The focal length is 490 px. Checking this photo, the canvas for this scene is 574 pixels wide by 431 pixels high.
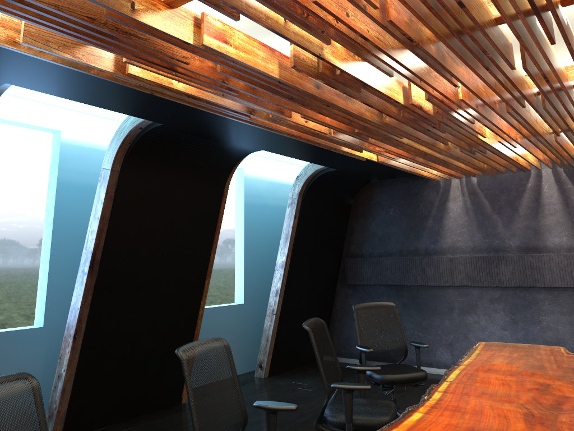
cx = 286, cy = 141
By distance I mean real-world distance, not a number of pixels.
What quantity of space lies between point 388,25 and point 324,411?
9.44 feet

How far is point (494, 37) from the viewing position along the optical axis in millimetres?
2881

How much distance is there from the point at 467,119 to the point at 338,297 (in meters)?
5.27

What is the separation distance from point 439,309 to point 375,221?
174 centimetres

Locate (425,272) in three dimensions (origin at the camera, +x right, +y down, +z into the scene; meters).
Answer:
(2.21, 2.09, 7.87)

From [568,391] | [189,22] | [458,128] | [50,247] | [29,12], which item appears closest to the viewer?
[29,12]

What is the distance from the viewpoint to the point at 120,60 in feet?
10.6

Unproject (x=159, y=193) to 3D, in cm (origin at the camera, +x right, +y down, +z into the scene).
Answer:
(-143, 59, 552)

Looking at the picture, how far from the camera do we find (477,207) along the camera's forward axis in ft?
24.9

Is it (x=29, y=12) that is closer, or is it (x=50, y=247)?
(x=29, y=12)

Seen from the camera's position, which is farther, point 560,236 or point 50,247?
point 560,236

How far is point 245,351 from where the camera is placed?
785 cm

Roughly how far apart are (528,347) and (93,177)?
17.3 ft

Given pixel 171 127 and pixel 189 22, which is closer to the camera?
pixel 189 22

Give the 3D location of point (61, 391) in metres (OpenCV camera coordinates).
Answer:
(-2.23, 2.47, 4.87)

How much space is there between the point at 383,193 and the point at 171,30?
6.50 metres

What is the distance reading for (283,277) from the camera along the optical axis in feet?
24.7

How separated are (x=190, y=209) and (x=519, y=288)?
481 centimetres

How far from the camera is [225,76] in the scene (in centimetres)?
343

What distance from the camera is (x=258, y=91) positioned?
370 centimetres

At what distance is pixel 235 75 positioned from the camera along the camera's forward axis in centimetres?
332

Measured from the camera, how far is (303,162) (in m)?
9.52

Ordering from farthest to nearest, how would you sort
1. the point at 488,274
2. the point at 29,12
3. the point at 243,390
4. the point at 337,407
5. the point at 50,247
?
1. the point at 488,274
2. the point at 243,390
3. the point at 50,247
4. the point at 337,407
5. the point at 29,12
